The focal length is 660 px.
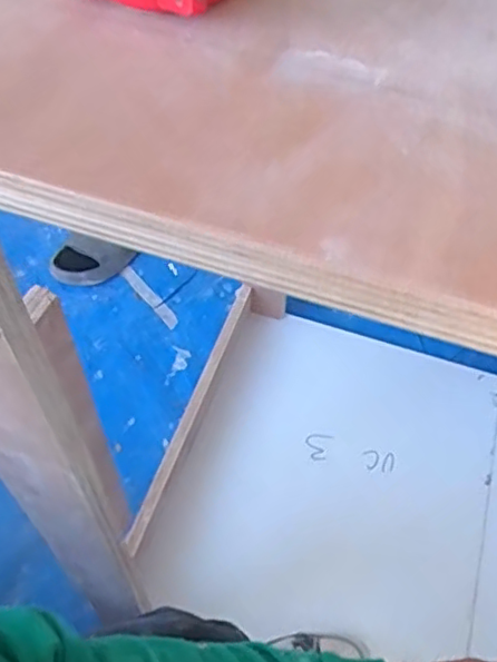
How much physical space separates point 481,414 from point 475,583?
10.09 inches

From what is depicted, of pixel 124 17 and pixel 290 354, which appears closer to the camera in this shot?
pixel 124 17

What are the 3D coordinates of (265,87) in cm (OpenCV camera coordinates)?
(0.6, -8.4, 22.3)

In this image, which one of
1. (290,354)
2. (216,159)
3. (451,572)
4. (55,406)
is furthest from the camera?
(290,354)

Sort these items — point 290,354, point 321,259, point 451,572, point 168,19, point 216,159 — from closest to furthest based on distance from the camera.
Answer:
point 321,259 < point 216,159 < point 168,19 < point 451,572 < point 290,354

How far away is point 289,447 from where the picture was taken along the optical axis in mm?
1052

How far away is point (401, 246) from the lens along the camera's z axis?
186 mm

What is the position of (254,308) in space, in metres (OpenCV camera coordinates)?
(0.011, -0.040, 1.163)

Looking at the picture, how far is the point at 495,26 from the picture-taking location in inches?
9.80

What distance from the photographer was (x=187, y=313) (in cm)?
120.8

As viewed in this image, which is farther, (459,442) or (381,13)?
(459,442)

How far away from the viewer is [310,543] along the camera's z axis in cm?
104.0

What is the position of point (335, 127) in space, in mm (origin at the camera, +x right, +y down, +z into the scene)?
(29, -67, 213)

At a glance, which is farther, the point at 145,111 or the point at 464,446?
the point at 464,446

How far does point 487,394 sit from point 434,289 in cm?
98.8

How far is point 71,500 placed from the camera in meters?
0.480

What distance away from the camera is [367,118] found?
0.216 meters

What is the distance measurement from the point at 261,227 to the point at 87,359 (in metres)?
1.010

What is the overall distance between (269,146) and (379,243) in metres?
0.049

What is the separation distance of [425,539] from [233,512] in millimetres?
294

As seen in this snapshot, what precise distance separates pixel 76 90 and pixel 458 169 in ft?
0.426

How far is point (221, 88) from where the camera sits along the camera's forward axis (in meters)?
0.220

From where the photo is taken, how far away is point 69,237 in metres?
1.222
